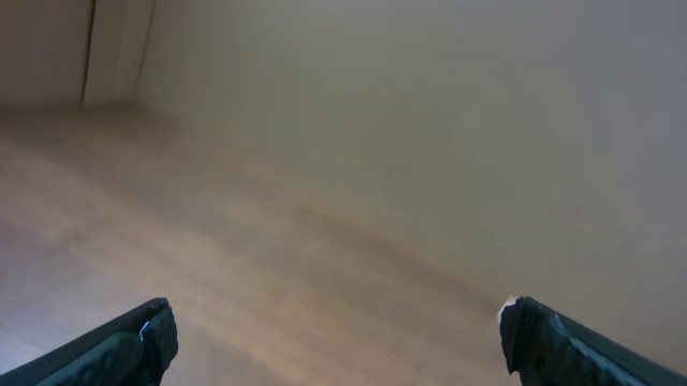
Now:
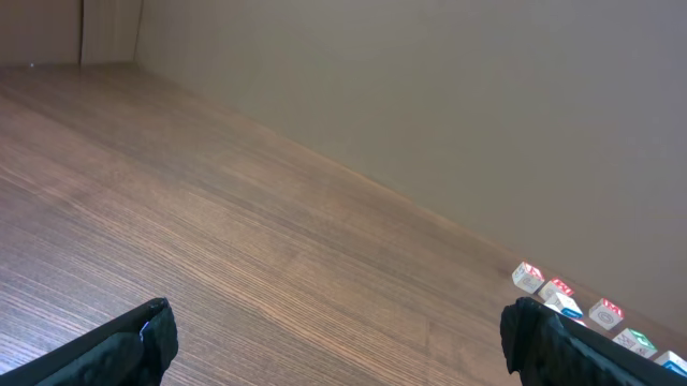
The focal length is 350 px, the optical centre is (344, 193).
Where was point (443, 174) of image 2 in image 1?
[431, 214]
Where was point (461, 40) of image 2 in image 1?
[445, 90]
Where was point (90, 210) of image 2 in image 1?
[83, 252]
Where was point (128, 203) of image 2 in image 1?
[121, 244]
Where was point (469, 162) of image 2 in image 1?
[456, 204]
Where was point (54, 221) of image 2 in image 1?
[46, 264]
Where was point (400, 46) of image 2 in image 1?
[389, 94]
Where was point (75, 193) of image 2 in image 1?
[69, 235]
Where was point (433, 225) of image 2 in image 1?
[421, 265]
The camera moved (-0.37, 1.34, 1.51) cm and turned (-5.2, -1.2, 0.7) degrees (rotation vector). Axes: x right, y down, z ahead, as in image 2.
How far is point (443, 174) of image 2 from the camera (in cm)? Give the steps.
Same point in image 1: (431, 214)
Lens distortion: small
Without the rotation = (431, 214) rotated by (5.2, 1.2, -0.7) degrees = (439, 181)
Shift in y = 181 - 174 = 7 px, too small to triangulate
Depth ≈ 60.5 cm
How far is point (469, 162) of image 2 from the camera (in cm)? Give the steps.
Same point in image 1: (456, 204)
Lens distortion: small
Without the rotation = (456, 204) rotated by (5.2, 1.2, -0.7) degrees = (464, 171)
Shift in y = 171 - 162 = 9 px, too small to triangulate
Depth ≈ 58.6 cm
